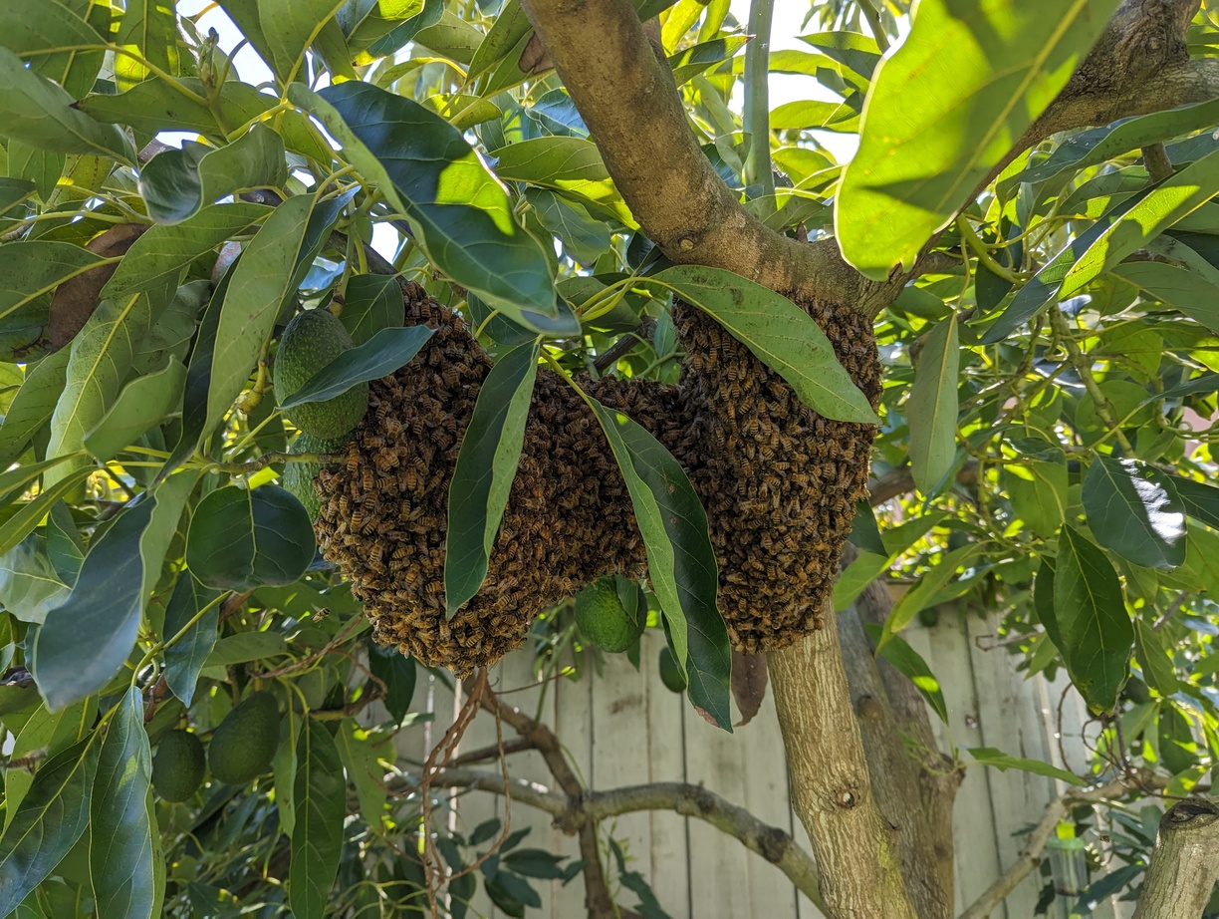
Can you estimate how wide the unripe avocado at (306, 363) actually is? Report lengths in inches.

around 2.3 in

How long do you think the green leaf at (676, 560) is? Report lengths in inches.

around 9.0 in

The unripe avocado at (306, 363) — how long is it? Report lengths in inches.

around 3.3 in

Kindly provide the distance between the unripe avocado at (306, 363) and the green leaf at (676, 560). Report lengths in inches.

around 11.2 in

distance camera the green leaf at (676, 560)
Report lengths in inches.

around 34.1 in

